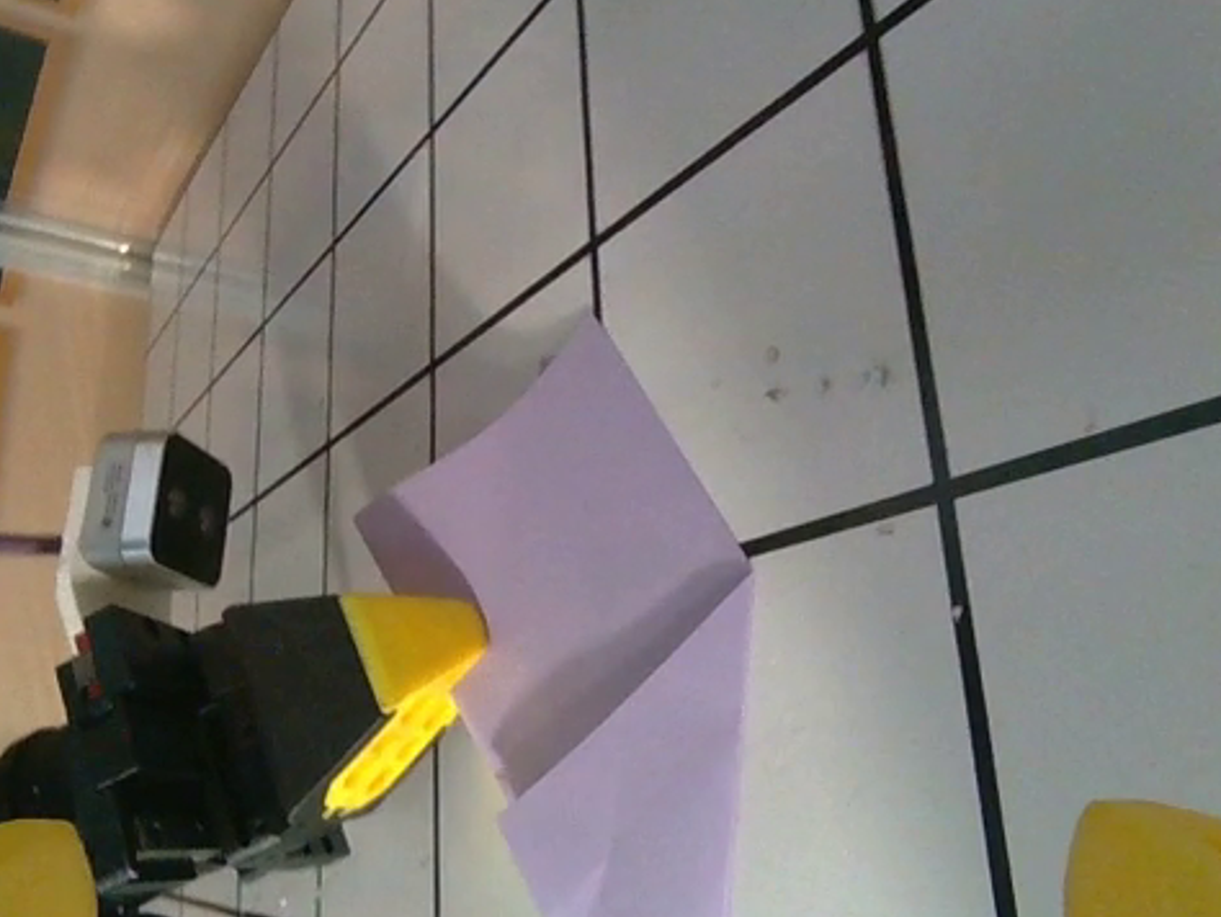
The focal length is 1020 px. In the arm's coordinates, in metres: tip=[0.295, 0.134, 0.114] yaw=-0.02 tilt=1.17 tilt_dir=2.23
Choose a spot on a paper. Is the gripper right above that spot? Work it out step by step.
Paper: at (629, 609)
Spot straight below the gripper: (1159, 848)
Gap right in the picture ≈ -0.118 m
Gap up in the picture ≈ 0.058 m
Picture right, in the arm's axes = (cos(yaw), sin(yaw)) = (cos(-0.02), sin(-0.02)) = (1.000, -0.020)
Picture up, in the arm's axes = (-sin(yaw), cos(yaw)) = (0.020, 1.000)
Move = gap right · picture right + gap up · picture up = -0.118 · (1.000, -0.020) + 0.058 · (0.020, 1.000) = (-0.117, 0.060) m
Goal = tip + move = (0.295, 0.134) + (-0.117, 0.060) = (0.178, 0.194) m
Length of the move = √((-0.117)² + 0.060²) = 0.131 m
Lined up (within 0.02 m)? 0.131 ≥ 0.02, so no
